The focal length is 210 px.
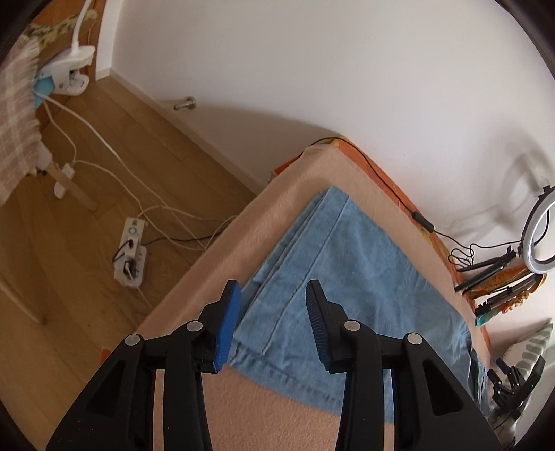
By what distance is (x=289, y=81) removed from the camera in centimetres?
42.0

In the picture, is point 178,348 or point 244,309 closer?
point 178,348

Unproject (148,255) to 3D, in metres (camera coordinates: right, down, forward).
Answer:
(-0.313, 0.067, 0.465)

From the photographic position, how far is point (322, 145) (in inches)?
15.00

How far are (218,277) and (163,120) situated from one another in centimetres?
79.9

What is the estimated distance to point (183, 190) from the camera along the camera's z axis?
596mm

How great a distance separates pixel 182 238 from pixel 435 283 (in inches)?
24.10

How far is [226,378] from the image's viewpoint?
13.0cm

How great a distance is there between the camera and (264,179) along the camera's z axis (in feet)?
2.18

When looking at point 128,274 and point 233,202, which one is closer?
point 128,274

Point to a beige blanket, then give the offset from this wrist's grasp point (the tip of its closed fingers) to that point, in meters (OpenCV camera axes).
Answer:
(194, 288), offset (-0.066, 0.015, 0.033)

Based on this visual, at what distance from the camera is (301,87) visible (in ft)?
1.38

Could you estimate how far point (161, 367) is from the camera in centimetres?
6.0

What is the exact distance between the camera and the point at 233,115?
56.3cm

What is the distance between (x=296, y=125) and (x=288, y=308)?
0.46m

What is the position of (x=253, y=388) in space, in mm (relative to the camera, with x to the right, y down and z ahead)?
(-16, 127, 134)

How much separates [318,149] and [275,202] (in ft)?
0.59

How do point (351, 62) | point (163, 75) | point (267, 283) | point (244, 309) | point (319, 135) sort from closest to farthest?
point (244, 309) < point (267, 283) < point (351, 62) < point (319, 135) < point (163, 75)

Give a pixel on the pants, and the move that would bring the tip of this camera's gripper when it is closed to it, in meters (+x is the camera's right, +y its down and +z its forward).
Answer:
(347, 278), offset (0.082, 0.021, 0.093)
